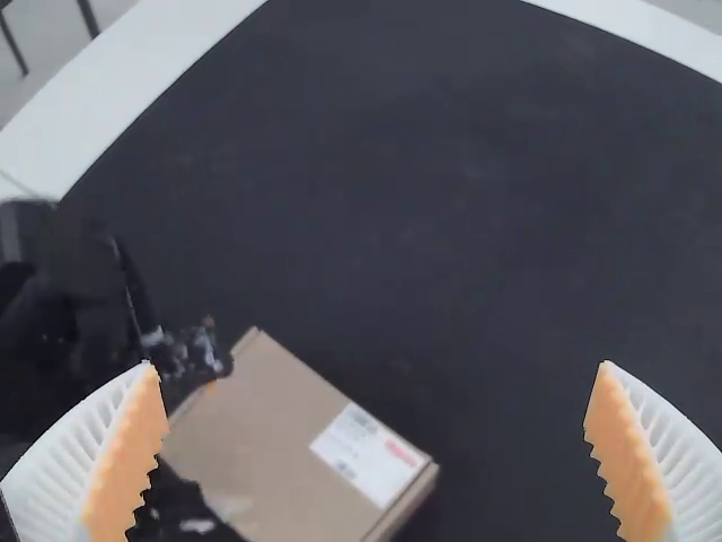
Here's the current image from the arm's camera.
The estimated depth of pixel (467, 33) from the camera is 801 millimetres.
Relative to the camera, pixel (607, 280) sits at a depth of 580 millimetres.
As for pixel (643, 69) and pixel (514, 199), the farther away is pixel (643, 69).
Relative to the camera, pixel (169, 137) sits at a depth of 721 millimetres.
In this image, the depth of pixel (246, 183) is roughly 670 millimetres.
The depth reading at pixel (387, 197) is 648 millimetres.
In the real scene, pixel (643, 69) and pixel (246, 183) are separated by 569 millimetres, point to point.
